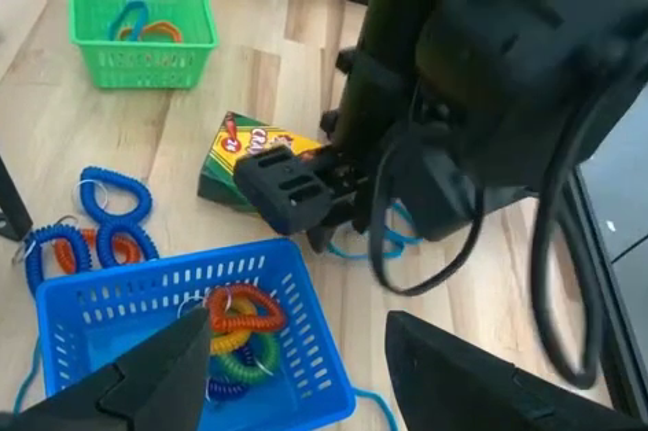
lateral correction for the blue coil near <94, 173>: left
left or right from the jaws to the yellow Crayola crayon box near <246, 136>: left
gripper approach distance the yellow Crayola crayon box near <246, 136>: 271 mm
the yellow Crayola crayon box near <246, 136> above/below tool axis (wrist cam): up 15 mm
